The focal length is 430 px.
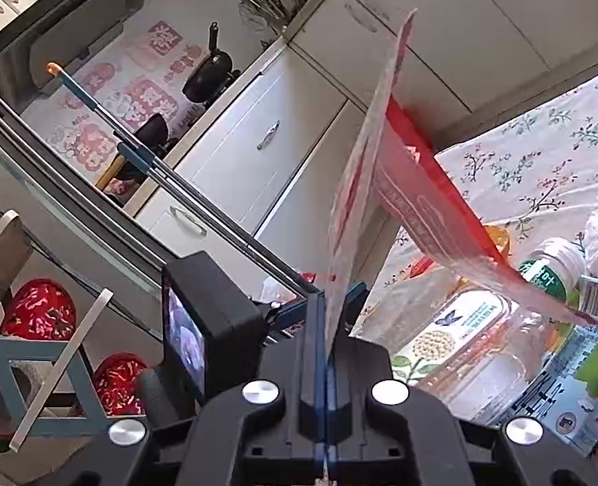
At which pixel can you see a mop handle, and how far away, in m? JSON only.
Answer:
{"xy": [160, 164], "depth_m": 0.814}

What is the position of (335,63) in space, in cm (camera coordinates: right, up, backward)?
(13.6, 68.1, -151.3)

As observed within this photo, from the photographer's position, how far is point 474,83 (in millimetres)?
1282

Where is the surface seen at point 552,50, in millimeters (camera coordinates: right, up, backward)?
(764, 572, -1018)

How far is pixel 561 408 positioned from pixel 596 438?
2.6 cm

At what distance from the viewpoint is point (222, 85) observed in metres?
1.619

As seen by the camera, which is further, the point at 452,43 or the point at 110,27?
the point at 110,27

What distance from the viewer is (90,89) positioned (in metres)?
1.674

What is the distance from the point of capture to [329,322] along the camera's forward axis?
0.105 meters

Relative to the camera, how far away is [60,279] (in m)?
0.573

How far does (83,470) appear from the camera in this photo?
0.059 m

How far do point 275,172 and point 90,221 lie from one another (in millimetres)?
824

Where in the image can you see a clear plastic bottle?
(478, 337)

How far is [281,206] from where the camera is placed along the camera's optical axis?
1406 mm

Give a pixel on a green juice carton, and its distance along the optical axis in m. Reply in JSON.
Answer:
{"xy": [595, 364], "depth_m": 0.157}

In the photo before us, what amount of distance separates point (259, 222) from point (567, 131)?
110.5 cm

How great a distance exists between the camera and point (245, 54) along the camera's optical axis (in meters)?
1.995

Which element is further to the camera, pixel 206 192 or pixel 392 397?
pixel 206 192

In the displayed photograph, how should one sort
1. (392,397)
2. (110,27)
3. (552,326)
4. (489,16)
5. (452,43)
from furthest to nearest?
(110,27) → (452,43) → (489,16) → (552,326) → (392,397)

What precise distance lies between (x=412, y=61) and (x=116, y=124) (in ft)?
3.371
